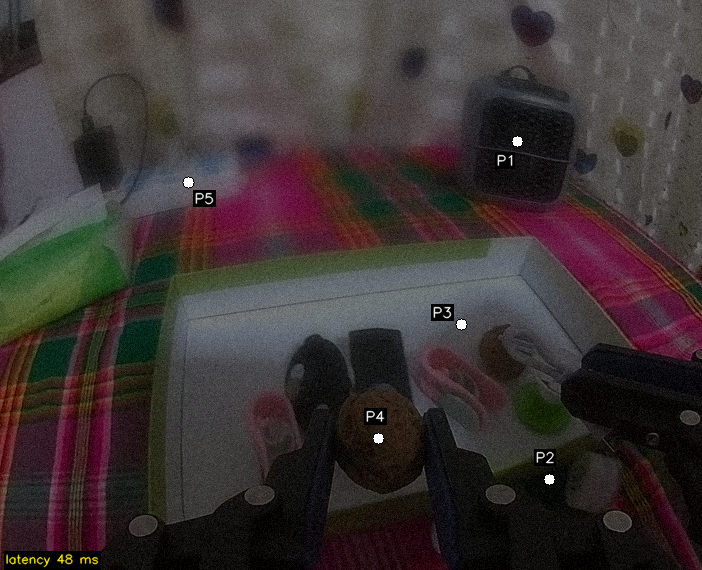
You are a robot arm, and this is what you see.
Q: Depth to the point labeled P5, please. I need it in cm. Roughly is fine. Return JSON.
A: {"estimate_cm": 35}
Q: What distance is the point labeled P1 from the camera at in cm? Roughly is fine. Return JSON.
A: {"estimate_cm": 33}
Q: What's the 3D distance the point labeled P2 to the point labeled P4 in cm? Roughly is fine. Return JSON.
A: {"estimate_cm": 11}
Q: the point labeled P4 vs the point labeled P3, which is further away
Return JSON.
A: {"estimate": "point labeled P3"}
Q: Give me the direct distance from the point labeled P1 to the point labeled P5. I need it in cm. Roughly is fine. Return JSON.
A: {"estimate_cm": 32}
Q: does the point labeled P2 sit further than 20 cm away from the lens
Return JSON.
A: {"estimate": false}
